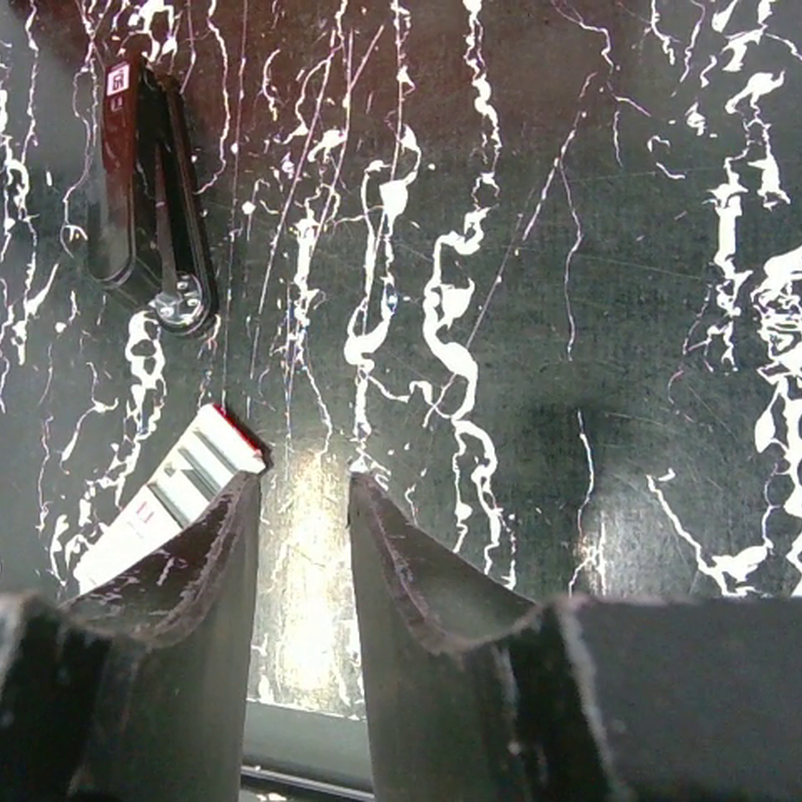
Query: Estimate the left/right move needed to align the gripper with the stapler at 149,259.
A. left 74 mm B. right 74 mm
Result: A.
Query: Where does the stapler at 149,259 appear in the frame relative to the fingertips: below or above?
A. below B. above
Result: B.
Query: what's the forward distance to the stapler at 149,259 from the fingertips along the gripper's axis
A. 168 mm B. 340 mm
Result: A.
